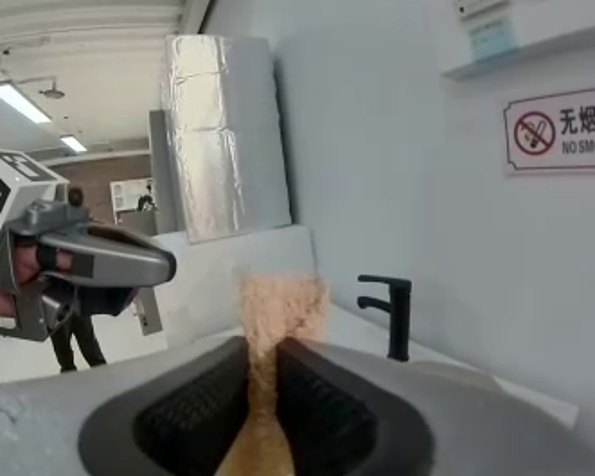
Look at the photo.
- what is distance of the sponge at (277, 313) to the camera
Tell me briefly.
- Approximately 11.6 cm.
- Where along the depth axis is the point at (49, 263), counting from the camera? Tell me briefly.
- Its depth is about 16.6 cm.
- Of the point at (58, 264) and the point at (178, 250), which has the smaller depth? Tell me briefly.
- The point at (58, 264) is closer.
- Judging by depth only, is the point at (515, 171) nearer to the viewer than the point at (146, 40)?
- yes
